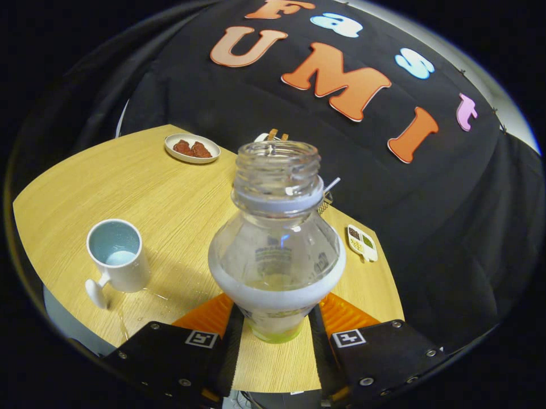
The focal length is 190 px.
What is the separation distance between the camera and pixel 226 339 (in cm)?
7.0

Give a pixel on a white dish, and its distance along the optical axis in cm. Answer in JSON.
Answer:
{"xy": [192, 148], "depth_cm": 58.1}

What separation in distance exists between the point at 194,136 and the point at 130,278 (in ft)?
2.075

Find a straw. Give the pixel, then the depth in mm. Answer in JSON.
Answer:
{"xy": [335, 182], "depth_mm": 616}

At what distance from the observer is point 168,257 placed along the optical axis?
0.276 m

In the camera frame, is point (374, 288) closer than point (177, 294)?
No

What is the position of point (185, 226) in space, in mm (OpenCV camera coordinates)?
(-178, 51, 346)

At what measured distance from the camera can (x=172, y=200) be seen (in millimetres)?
384

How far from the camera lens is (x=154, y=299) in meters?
0.202

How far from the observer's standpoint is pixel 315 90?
0.553 metres

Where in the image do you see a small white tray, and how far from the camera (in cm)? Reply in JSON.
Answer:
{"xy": [363, 243], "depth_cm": 59.1}

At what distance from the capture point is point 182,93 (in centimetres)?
63.5

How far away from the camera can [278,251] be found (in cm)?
7.4

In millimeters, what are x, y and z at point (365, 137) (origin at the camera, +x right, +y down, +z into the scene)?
(352, -302, 612)

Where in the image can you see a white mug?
(117,258)

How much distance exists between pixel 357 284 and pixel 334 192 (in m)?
0.460

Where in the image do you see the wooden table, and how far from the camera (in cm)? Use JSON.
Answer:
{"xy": [158, 193], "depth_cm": 37.6}

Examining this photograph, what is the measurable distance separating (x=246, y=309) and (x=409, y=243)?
1.080m

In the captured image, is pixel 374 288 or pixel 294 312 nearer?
pixel 294 312

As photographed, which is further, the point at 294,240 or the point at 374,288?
the point at 374,288

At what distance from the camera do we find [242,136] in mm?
713

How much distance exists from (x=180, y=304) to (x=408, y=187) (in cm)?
90.8
